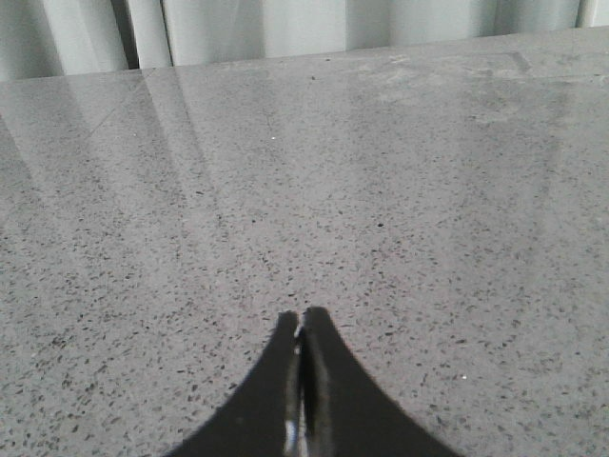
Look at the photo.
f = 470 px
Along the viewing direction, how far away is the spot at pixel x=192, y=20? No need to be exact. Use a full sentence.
The camera depth at the spot at pixel x=192, y=20 is 60 cm.

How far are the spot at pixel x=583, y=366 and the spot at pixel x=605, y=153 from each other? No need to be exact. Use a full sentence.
The estimated distance from the spot at pixel x=605, y=153 to the spot at pixel x=583, y=366 is 20 cm.

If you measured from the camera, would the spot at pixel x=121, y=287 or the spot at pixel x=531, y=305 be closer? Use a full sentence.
Of the spot at pixel x=121, y=287 and the spot at pixel x=531, y=305, the one in front from the camera's view is the spot at pixel x=531, y=305.

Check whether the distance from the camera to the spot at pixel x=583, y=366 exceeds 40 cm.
no

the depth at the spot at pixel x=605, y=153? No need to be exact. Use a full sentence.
Looking through the camera, the spot at pixel x=605, y=153 is about 32 cm away.

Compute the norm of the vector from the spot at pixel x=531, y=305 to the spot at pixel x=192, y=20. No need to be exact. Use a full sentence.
The estimated distance from the spot at pixel x=192, y=20 to the spot at pixel x=531, y=305 is 54 cm.

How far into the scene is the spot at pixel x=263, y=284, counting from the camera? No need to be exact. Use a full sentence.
Looking through the camera, the spot at pixel x=263, y=284 is about 23 cm away.

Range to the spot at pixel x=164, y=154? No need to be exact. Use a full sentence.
The spot at pixel x=164, y=154 is at a depth of 38 cm.

